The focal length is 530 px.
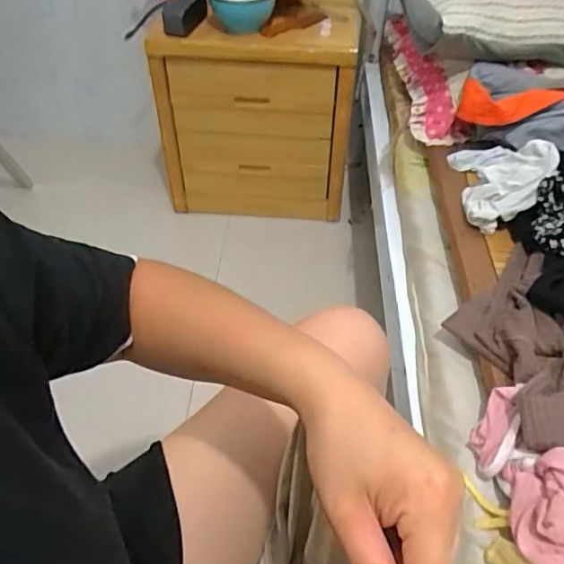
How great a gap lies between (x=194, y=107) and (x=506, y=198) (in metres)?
0.716

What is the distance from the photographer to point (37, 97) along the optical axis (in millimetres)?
1761

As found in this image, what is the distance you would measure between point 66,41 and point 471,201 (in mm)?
1373

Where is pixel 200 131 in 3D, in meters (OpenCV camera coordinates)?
(-0.189, -0.353, 1.221)

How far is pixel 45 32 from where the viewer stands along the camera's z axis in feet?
5.185

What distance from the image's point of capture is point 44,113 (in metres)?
1.792

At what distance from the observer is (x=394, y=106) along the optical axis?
1.124 meters

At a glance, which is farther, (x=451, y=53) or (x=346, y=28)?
(x=346, y=28)

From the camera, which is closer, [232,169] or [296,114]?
[296,114]

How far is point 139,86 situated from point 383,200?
40.18 inches

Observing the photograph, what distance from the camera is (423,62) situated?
1042mm

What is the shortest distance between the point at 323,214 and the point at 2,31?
3.788 feet

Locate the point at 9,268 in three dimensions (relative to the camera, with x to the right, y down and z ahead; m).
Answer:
(-0.151, -0.008, 0.297)

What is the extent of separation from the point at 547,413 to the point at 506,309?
162mm

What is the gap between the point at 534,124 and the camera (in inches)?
34.75

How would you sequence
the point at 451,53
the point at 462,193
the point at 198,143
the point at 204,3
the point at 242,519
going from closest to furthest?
the point at 242,519 < the point at 462,193 < the point at 451,53 < the point at 204,3 < the point at 198,143

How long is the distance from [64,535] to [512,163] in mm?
769

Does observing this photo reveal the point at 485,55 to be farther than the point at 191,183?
No

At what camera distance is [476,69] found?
91.4 centimetres

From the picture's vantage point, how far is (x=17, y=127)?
1808 millimetres

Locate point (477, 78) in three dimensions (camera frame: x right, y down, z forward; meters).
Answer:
(0.350, -0.364, 0.918)

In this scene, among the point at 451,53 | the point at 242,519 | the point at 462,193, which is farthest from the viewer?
the point at 451,53

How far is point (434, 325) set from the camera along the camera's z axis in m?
0.726
